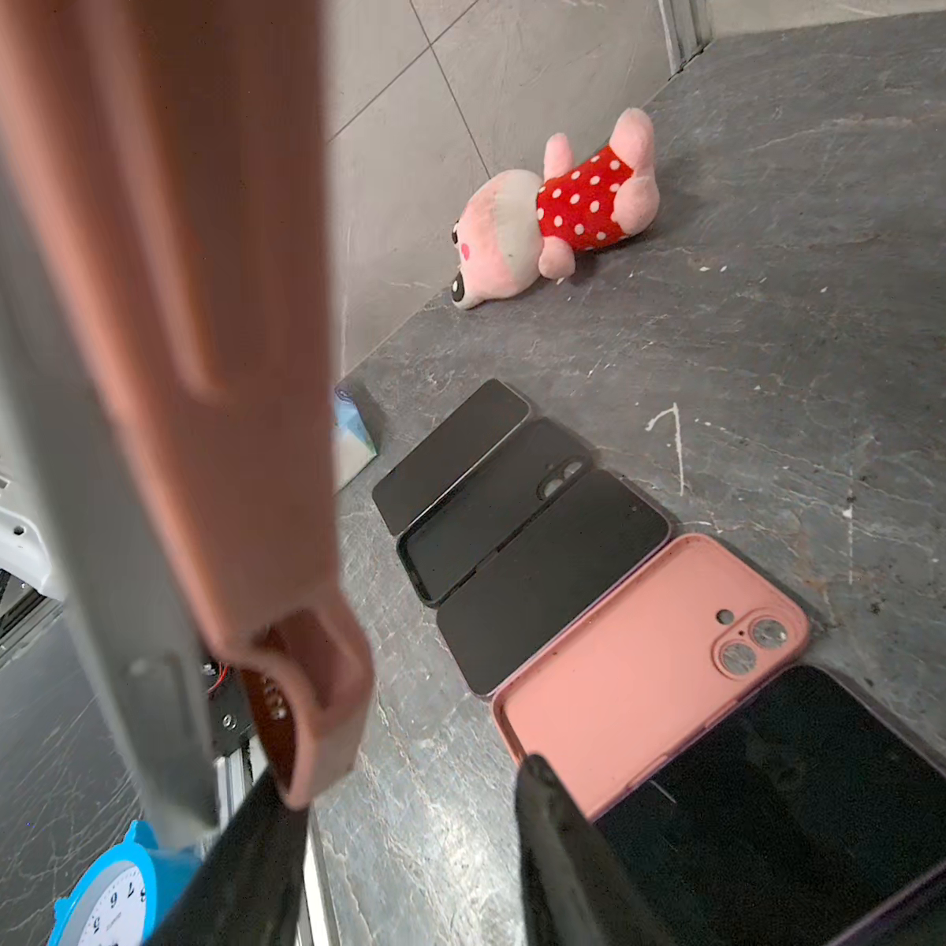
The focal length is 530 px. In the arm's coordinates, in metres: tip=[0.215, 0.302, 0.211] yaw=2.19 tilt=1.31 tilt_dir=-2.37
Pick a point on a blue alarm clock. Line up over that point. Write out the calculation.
Blue alarm clock: pixel (134, 881)
Spot straight below the gripper: (665, 936)
Offset right in the picture: about -0.304 m
Offset up in the picture: about 0.040 m
Picture right, in the arm's axes = (cos(yaw), sin(yaw)) = (cos(2.19), sin(2.19)) = (-0.580, 0.814)
Picture up, in the arm's axes = (-sin(yaw), cos(yaw)) = (-0.814, -0.580)
Move = offset right * picture right + offset up * picture up = -0.304 * (-0.580, 0.814) + 0.040 * (-0.814, -0.580) = (0.144, -0.271) m
Goal = tip + move = (0.215, 0.302) + (0.144, -0.271) = (0.359, 0.031) m
Distance to move = sqrt(0.144^2 + (-0.271)^2) = 0.307 m
Lined up to begin with (within 0.02 m)? 0.307 >= 0.02, so no
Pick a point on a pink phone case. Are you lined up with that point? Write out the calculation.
Pink phone case: pixel (607, 704)
Spot straight below the gripper: (665, 936)
Offset right in the picture: about 0.000 m
Offset up in the picture: about 0.086 m
Picture right, in the arm's axes = (cos(yaw), sin(yaw)) = (cos(2.19), sin(2.19)) = (-0.580, 0.814)
Picture up, in the arm's axes = (-sin(yaw), cos(yaw)) = (-0.814, -0.580)
Move = offset right * picture right + offset up * picture up = 0.000 * (-0.580, 0.814) + 0.086 * (-0.814, -0.580) = (-0.070, -0.050) m
Goal = tip + move = (0.215, 0.302) + (-0.070, -0.050) = (0.145, 0.252) m
Distance to move = sqrt((-0.070)^2 + (-0.050)^2) = 0.086 m
Lined up (within 0.02 m)? 0.086 >= 0.02, so no
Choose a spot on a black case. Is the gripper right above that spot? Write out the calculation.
Black case: pixel (538, 461)
Spot straight below the gripper: (665, 936)
Offset right in the picture: about -0.005 m
Offset up in the picture: about 0.251 m
Picture right, in the arm's axes = (cos(yaw), sin(yaw)) = (cos(2.19), sin(2.19)) = (-0.580, 0.814)
Picture up, in the arm's axes = (-sin(yaw), cos(yaw)) = (-0.814, -0.580)
Move = offset right * picture right + offset up * picture up = -0.005 * (-0.580, 0.814) + 0.251 * (-0.814, -0.580) = (-0.201, -0.150) m
Goal = tip + move = (0.215, 0.302) + (-0.201, -0.150) = (0.014, 0.152) m
Distance to move = sqrt((-0.201)^2 + (-0.150)^2) = 0.251 m
Lined up (within 0.02 m)? 0.251 >= 0.02, so no
